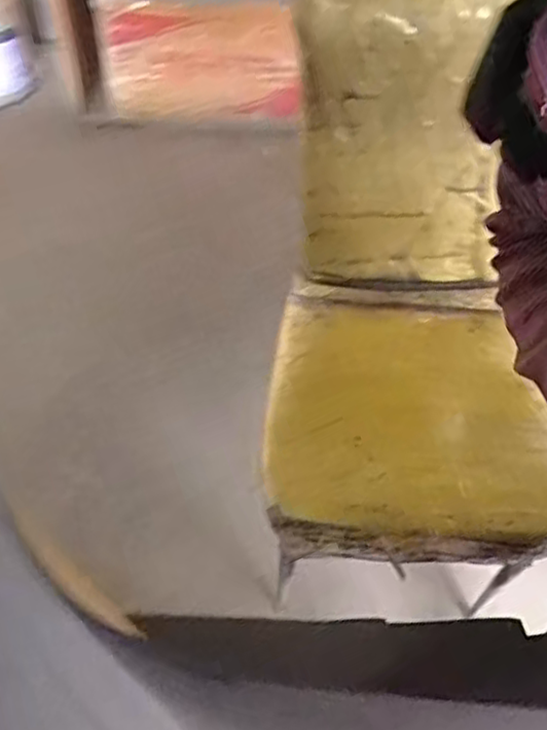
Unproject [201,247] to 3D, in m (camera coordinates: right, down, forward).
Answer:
(-0.185, -0.299, 1.805)

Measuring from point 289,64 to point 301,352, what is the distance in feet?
4.364

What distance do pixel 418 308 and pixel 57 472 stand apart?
81.8cm

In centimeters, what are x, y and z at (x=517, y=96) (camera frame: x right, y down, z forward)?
(11.1, -12.3, 33.0)

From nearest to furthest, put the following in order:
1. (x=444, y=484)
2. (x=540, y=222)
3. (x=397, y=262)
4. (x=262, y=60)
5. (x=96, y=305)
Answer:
(x=540, y=222) → (x=444, y=484) → (x=397, y=262) → (x=96, y=305) → (x=262, y=60)

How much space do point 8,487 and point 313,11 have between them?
1.065 meters

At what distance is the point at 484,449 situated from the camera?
0.889 m

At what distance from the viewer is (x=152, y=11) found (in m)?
1.770

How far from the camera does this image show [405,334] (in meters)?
0.992

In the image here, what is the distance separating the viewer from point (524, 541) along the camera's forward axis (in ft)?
2.757

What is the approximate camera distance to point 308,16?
0.740m

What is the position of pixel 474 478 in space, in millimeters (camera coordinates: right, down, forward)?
(243, 138, 863)

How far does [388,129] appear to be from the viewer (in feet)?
2.678

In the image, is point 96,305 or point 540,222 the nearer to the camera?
point 540,222

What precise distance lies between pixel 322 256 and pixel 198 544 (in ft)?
1.710

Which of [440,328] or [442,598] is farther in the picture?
[442,598]

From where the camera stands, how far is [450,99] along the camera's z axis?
799 mm

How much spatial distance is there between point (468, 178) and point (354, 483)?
385 mm

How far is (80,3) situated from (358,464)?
1.423 m

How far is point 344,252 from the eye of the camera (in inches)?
37.04

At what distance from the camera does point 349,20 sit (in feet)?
2.437

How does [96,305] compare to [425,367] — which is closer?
[425,367]

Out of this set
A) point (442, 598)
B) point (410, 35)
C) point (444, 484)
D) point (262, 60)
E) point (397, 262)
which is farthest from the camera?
point (262, 60)
